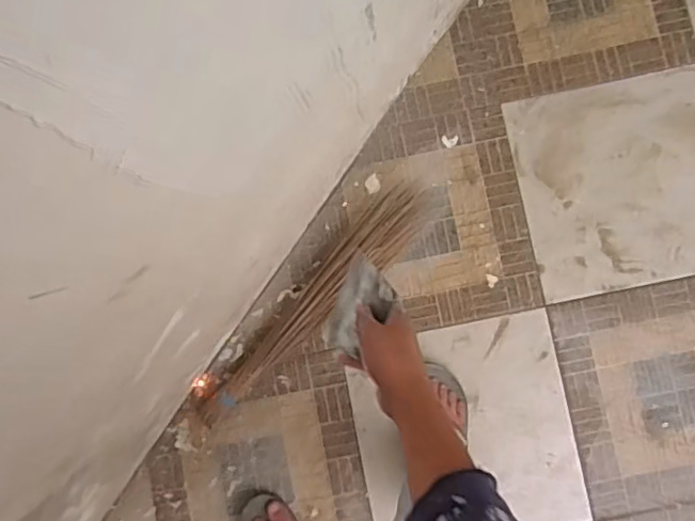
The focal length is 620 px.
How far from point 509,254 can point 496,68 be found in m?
0.356

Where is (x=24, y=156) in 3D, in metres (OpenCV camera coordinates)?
(-0.172, -0.056, 0.339)

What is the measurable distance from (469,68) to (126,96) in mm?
901

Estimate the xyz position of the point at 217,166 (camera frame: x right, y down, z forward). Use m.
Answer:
(-0.127, -0.093, 0.615)

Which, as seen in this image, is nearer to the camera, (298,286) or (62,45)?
(62,45)

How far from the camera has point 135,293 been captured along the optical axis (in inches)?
25.03

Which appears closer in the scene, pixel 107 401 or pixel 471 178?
pixel 107 401

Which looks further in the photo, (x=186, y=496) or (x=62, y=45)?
(x=186, y=496)

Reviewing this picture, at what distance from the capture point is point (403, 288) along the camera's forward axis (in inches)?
46.04

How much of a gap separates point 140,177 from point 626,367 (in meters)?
0.979

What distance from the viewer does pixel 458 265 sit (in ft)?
3.836

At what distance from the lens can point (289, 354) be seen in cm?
117.2

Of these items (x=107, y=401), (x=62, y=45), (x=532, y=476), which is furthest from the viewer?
(x=532, y=476)

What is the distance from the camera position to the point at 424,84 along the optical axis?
1.170 meters

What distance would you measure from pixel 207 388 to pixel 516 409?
0.569 m

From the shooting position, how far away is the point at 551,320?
3.790ft

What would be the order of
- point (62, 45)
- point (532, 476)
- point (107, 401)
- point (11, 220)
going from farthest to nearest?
point (532, 476) → point (107, 401) → point (11, 220) → point (62, 45)

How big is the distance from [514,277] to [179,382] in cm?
62.1

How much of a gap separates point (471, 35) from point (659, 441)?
2.722 feet

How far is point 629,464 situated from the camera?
1.132m

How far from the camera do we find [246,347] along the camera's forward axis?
3.910ft

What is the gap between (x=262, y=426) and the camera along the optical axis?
46.87 inches

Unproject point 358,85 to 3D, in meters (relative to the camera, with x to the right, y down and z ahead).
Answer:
(0.015, -0.249, 0.877)
